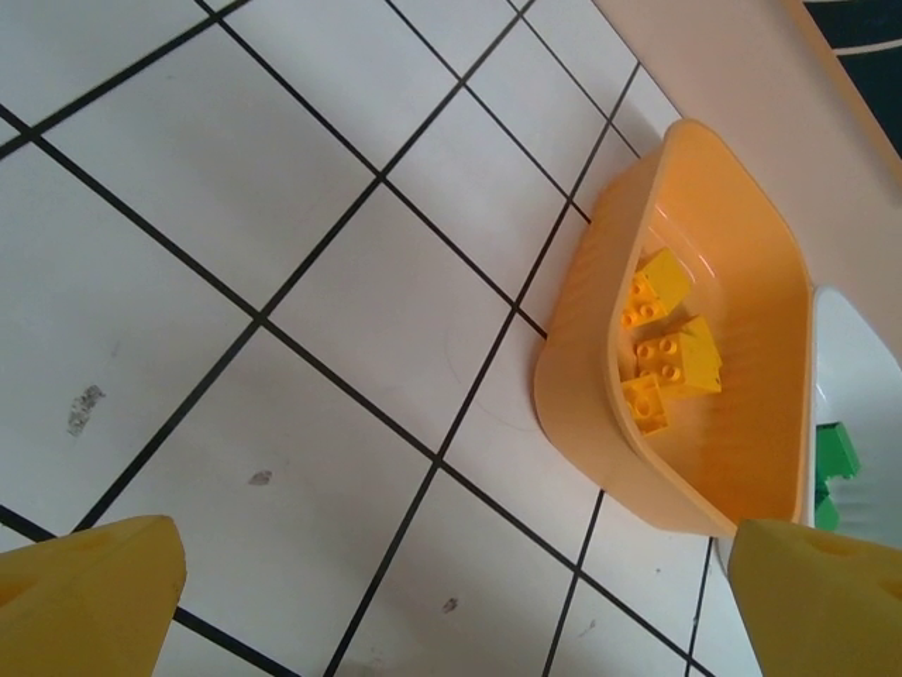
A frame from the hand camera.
Operator: Would cropping away the right half of the photo leave the orange tub at pixel column 727, row 459 in it?
Robot: No
Operator: If this photo were rotated 90 degrees clockwise, would the orange tub at pixel column 727, row 459 end up nearer the top or bottom?
Robot: Bottom
Operator: Dragging the yellow lego at pixel column 640, row 391 to the right in the image: toward the centre or away from the centre?
Robot: Away from the centre
